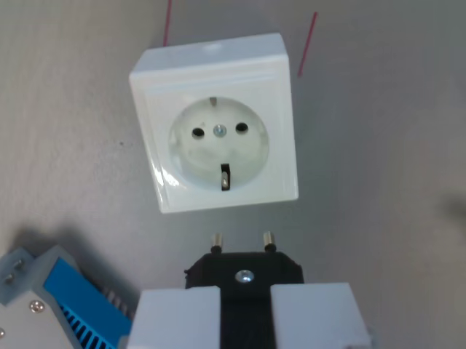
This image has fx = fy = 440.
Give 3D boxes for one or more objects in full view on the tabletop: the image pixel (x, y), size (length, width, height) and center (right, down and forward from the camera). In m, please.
- white power socket: [215, 118], [0.060, 0.058, 0.051], [-0.005, -0.025, 0.194] m

